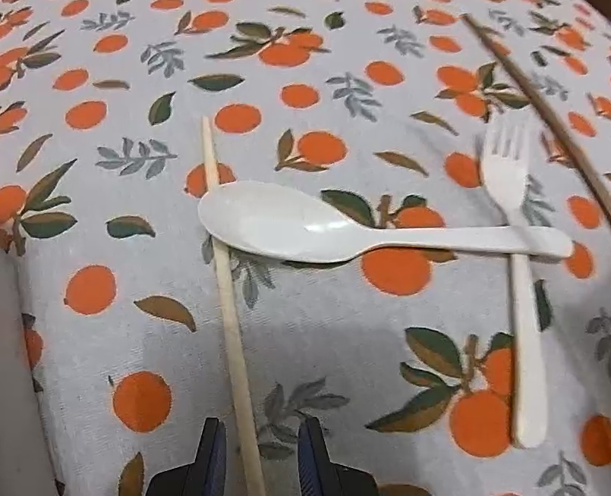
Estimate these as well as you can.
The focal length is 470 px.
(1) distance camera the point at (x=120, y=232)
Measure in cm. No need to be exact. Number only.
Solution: 18
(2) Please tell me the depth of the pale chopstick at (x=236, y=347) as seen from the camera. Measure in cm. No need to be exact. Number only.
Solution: 16
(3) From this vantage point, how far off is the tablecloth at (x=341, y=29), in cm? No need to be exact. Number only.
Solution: 27
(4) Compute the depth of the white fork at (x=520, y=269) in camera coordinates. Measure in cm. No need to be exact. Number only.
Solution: 18
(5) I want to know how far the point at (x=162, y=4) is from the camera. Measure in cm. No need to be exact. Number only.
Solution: 28
